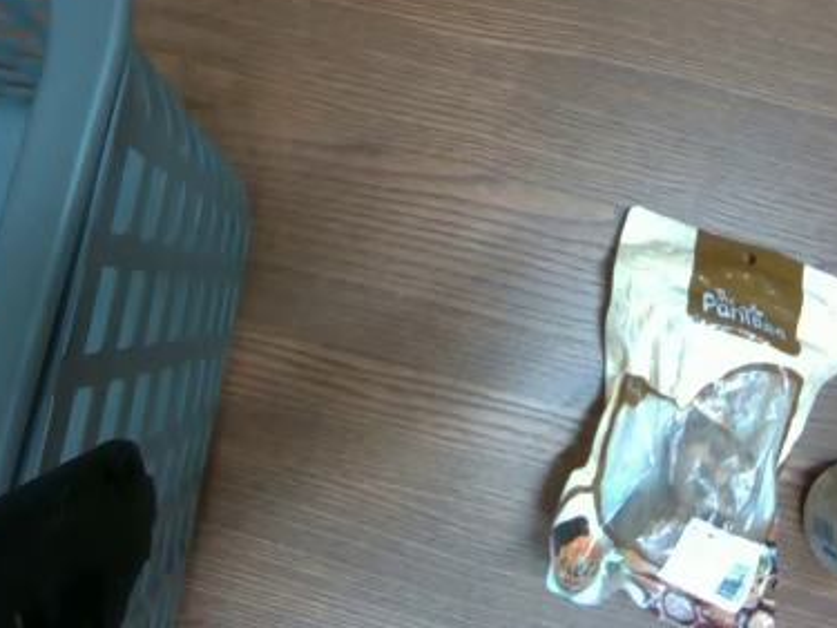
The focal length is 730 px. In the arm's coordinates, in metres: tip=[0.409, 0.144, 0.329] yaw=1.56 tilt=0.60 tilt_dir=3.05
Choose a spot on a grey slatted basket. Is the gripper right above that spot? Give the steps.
Grey slatted basket: pixel (23, 204)
Going straight down, the gripper lands at: (472, 368)
Offset right in the picture ≈ -0.102 m
Offset up in the picture ≈ 0.046 m
Picture right, in the arm's axes = (cos(yaw), sin(yaw)) = (cos(1.56), sin(1.56)) = (0.011, 1.000)
Picture up, in the arm's axes = (-sin(yaw), cos(yaw)) = (-1.000, 0.011)
Move = offset right × picture right + offset up × picture up = -0.102 × (0.011, 1.000) + 0.046 × (-1.000, 0.011) = (-0.047, -0.101) m
Goal = tip + move = (0.409, 0.144) + (-0.047, -0.101) = (0.362, 0.043) m
Distance to move = √((-0.047)² + (-0.101)²) = 0.111 m
Lined up (within 0.02 m)? 0.111 ≥ 0.02, so no
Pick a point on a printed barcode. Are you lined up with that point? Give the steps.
Printed barcode: pixel (733, 584)
Going straight down, the gripper lands at: (472, 368)
Offset right in the picture ≈ 0.142 m
Offset up in the picture ≈ -0.111 m
Picture right, in the arm's axes = (cos(yaw), sin(yaw)) = (cos(1.56), sin(1.56)) = (0.011, 1.000)
Picture up, in the arm's axes = (-sin(yaw), cos(yaw)) = (-1.000, 0.011)
Move = offset right × picture right + offset up × picture up = 0.142 × (0.011, 1.000) + (-0.111) × (-1.000, 0.011) = (0.113, 0.141) m
Goal = tip + move = (0.409, 0.144) + (0.113, 0.141) = (0.522, 0.285) m
Distance to move = √(0.113² + 0.141²) = 0.181 m
Lined up (within 0.02 m)? 0.181 ≥ 0.02, so no
